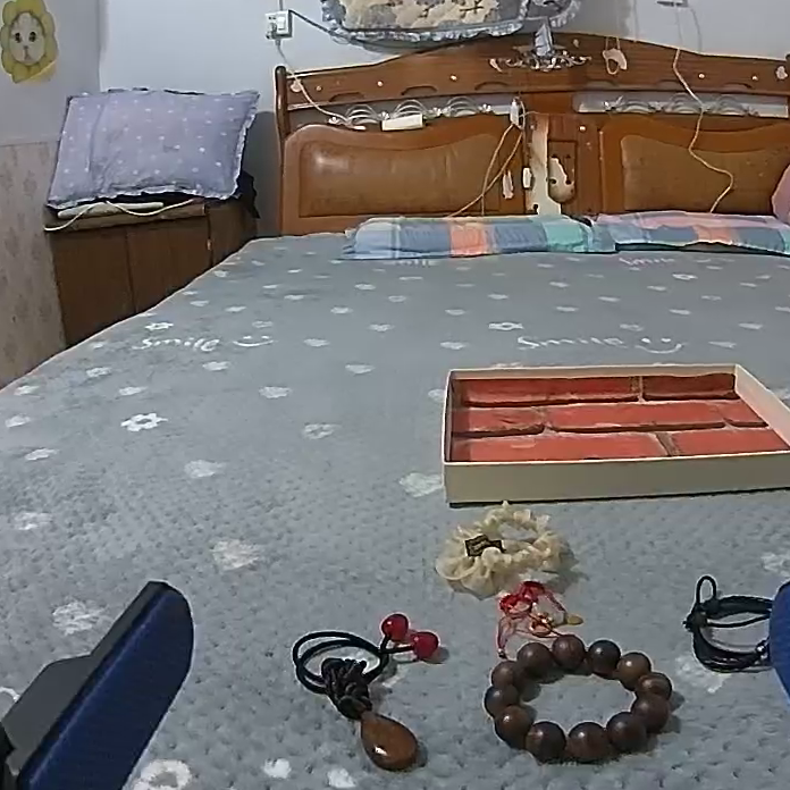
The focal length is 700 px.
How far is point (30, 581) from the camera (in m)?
0.41
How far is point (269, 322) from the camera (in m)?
1.12
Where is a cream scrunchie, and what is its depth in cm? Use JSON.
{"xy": [530, 552], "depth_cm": 43.4}
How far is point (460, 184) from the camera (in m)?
2.10
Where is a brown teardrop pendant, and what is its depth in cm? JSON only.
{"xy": [392, 747], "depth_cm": 30.2}
